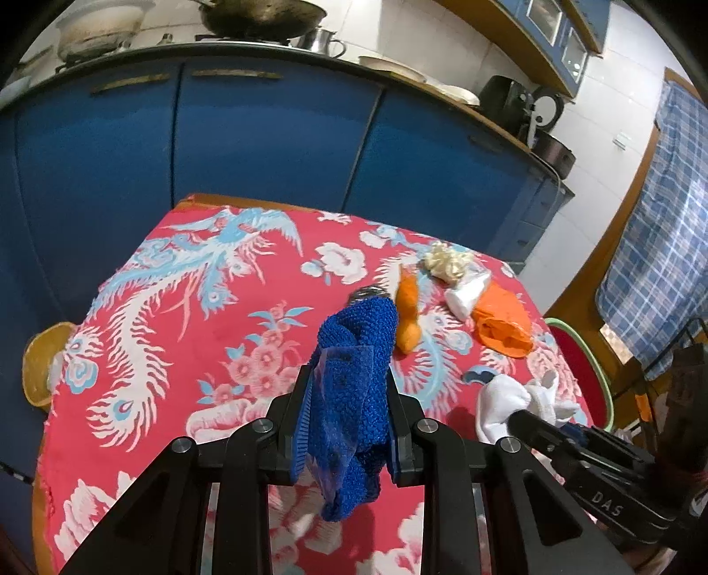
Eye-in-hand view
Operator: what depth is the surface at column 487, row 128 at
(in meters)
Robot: 0.571
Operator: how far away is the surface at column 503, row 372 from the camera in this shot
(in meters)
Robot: 0.254
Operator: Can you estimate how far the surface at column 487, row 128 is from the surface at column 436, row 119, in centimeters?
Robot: 19.0
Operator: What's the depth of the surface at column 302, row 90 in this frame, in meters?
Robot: 0.379
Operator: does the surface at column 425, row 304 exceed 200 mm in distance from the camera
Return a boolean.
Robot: true
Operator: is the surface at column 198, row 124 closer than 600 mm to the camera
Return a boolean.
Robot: true
